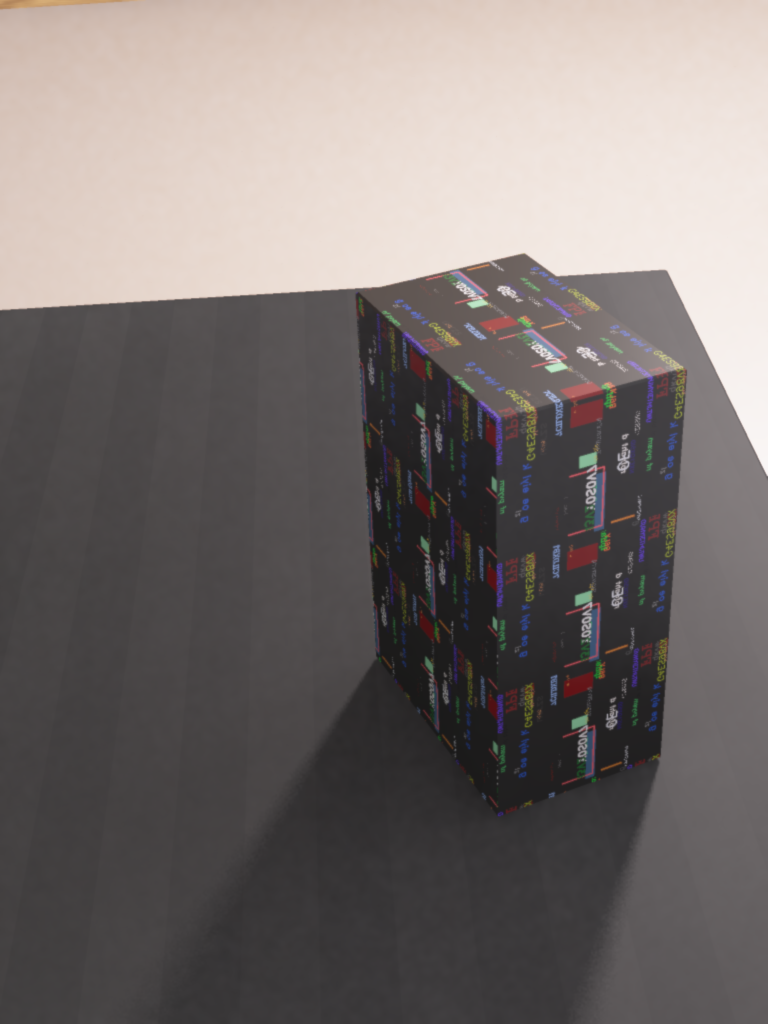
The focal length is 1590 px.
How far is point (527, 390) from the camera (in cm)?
48.6
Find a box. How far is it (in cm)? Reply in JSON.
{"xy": [521, 522], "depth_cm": 49.5}
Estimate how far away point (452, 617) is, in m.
0.547
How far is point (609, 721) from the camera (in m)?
0.558
